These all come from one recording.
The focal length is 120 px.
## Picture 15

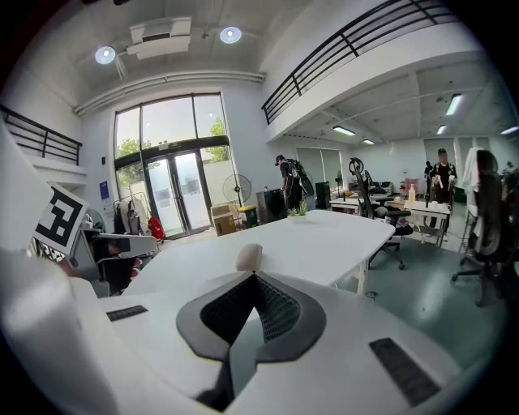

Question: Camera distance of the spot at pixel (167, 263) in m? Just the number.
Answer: 0.49

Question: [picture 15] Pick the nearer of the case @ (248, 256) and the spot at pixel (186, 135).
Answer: case @ (248, 256)

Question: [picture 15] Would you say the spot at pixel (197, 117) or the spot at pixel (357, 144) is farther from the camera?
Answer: spot at pixel (357, 144)

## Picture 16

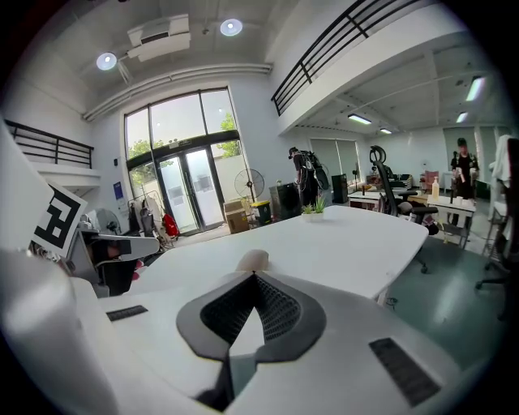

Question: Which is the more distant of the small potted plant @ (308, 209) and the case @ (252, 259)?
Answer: small potted plant

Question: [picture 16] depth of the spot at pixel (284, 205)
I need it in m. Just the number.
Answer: 2.91

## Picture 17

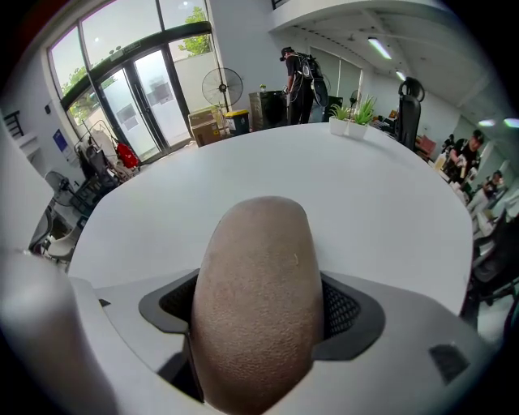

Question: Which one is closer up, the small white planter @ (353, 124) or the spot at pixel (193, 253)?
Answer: spot at pixel (193, 253)

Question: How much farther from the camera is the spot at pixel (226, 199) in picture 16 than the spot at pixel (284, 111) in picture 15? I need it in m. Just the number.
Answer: 0.97

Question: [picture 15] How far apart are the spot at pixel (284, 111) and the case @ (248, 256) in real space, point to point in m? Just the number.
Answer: 3.48

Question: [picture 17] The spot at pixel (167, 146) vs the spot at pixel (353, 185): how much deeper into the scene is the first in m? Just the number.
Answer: 2.14

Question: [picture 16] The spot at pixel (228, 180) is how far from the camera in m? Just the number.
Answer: 3.44

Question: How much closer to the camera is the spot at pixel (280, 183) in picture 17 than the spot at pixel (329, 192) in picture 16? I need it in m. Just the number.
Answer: 3.50

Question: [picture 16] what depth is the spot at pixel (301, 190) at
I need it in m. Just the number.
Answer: 2.57

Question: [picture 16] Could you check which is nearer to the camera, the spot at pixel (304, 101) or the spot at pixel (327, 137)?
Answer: spot at pixel (304, 101)

